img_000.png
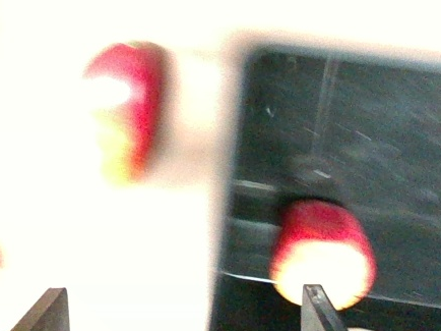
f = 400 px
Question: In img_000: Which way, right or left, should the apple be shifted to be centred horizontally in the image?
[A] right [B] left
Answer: [A]

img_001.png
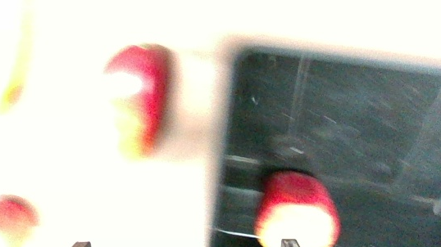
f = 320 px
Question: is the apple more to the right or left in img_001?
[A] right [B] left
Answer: [B]

